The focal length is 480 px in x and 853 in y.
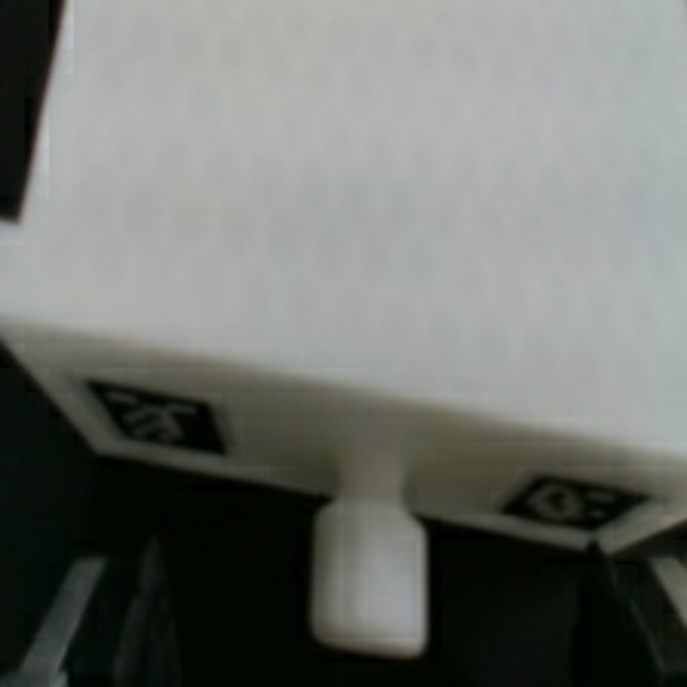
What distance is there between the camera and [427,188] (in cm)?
7.5

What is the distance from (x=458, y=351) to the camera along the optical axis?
0.231 feet

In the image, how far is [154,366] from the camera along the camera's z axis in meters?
0.068

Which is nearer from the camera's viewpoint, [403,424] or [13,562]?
[403,424]

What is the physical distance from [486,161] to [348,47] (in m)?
0.025

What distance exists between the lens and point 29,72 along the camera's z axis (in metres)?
0.119

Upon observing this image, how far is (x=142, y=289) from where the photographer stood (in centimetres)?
6.6

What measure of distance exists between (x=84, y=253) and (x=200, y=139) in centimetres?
1.8

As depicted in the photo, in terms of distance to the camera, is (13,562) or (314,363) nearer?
(314,363)

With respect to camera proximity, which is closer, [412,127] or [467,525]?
[412,127]

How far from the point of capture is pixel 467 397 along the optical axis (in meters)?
0.069

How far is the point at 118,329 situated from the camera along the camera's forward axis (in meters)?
0.065

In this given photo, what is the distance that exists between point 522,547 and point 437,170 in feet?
0.177

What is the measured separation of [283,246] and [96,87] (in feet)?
0.101

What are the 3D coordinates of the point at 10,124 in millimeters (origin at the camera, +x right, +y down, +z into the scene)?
(-81, -29, 116)

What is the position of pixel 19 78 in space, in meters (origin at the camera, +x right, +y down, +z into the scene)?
(-0.081, -0.036, 0.119)

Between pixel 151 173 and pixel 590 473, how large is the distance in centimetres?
7.2

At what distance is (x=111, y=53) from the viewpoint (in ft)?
0.240

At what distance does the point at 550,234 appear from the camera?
7.6 centimetres

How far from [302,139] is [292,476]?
0.040 metres

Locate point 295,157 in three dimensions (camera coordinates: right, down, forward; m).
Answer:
(-0.008, -0.015, 0.074)
